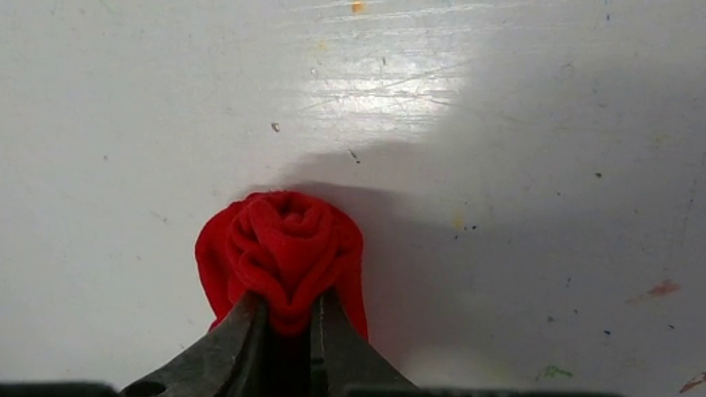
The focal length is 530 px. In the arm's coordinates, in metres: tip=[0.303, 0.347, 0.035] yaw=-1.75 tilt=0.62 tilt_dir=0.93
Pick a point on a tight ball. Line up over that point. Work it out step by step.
Tight ball: at (281, 244)
Where the gripper would land: (336, 250)
Offset right in the picture: about 0.001 m
Offset up in the picture: about 0.022 m
Picture right, in the arm's axes = (cos(yaw), sin(yaw)) = (cos(-1.75), sin(-1.75)) = (-0.178, -0.984)
Picture up, in the arm's axes = (-sin(yaw), cos(yaw)) = (0.984, -0.178)
Move = offset right * picture right + offset up * picture up = 0.001 * (-0.178, -0.984) + 0.022 * (0.984, -0.178) = (0.021, -0.005) m
New position = tip + move = (0.303, 0.347) + (0.021, -0.005) = (0.324, 0.342) m
Distance to move = sqrt(0.021^2 + (-0.005)^2) = 0.022 m
Lined up to begin with (within 0.02 m)? 0.022 >= 0.02, so no
